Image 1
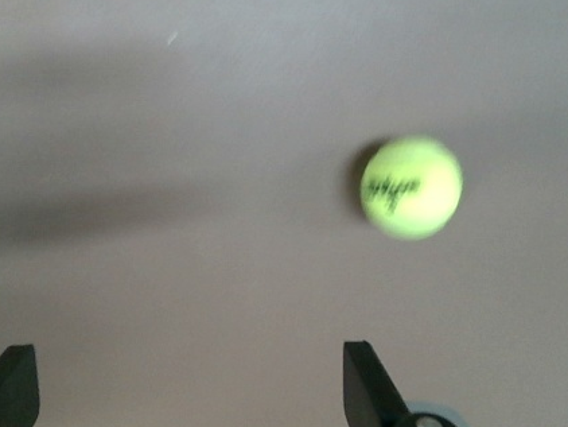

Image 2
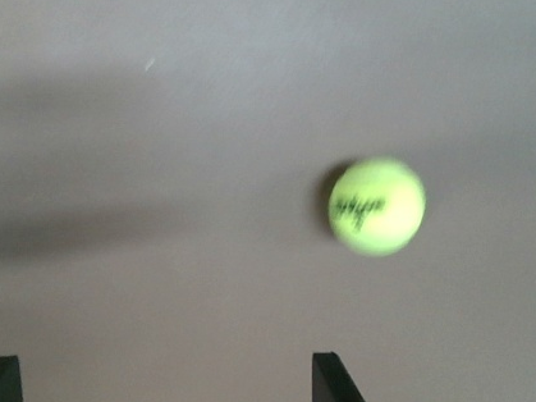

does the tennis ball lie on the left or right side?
Right.
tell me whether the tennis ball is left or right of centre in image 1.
Right.
